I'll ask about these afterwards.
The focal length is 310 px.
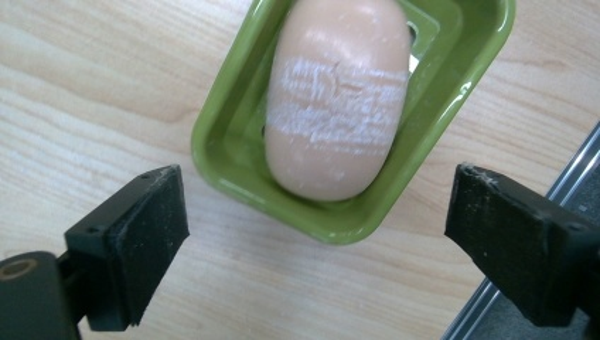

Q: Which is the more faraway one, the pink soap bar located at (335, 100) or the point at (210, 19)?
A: point at (210, 19)
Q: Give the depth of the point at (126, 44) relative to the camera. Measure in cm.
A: 15.1
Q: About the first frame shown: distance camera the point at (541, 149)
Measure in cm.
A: 16.8
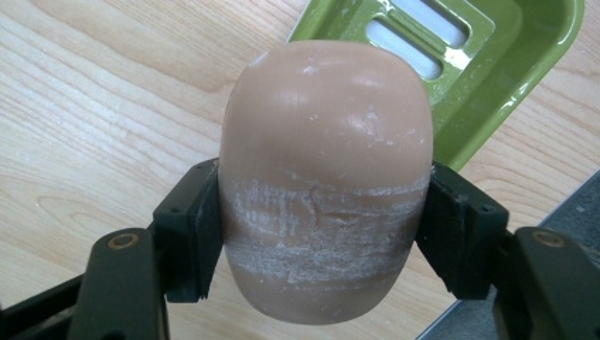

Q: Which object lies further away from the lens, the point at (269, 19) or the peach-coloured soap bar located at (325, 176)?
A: point at (269, 19)
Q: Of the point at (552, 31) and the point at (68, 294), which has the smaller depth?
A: point at (68, 294)
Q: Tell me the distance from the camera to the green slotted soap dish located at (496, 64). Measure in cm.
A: 13.5
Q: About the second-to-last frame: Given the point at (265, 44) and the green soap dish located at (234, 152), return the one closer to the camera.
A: point at (265, 44)
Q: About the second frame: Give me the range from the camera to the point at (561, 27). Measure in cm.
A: 11.5
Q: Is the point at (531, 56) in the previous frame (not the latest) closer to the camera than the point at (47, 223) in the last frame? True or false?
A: True.
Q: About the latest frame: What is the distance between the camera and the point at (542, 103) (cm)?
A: 15.9
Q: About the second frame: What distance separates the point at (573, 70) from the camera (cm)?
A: 15.3
